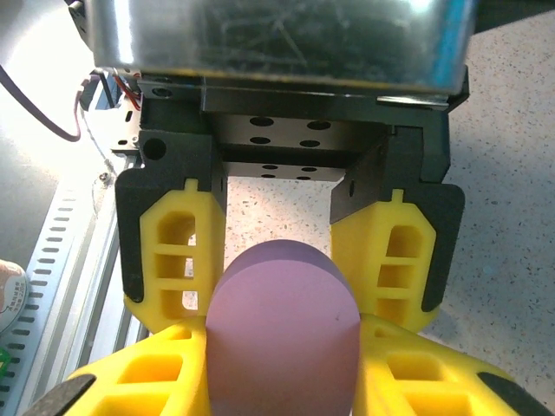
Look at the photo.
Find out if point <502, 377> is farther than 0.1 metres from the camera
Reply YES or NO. NO
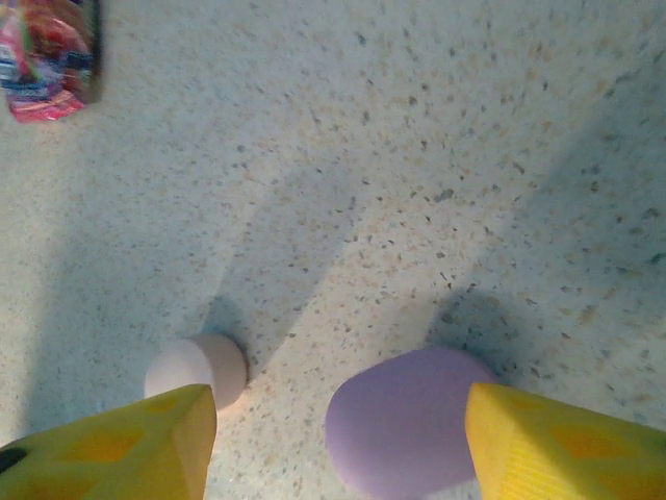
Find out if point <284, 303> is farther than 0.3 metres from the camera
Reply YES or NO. NO
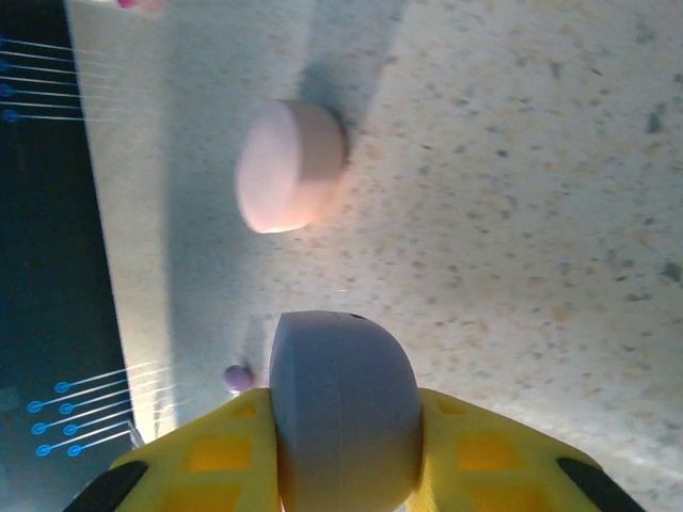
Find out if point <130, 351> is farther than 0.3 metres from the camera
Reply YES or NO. YES
